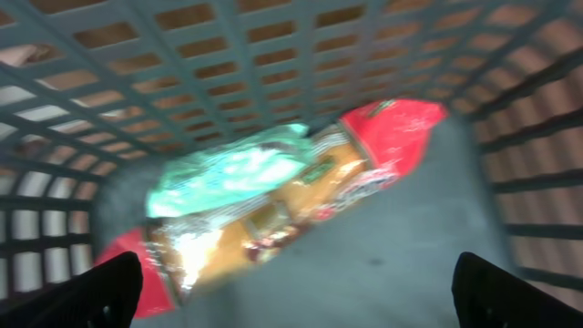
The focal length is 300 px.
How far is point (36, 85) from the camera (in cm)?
15.4
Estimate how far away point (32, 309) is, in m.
0.061
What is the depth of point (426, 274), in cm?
25.8
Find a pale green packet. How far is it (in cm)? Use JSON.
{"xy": [228, 173], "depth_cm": 22.2}
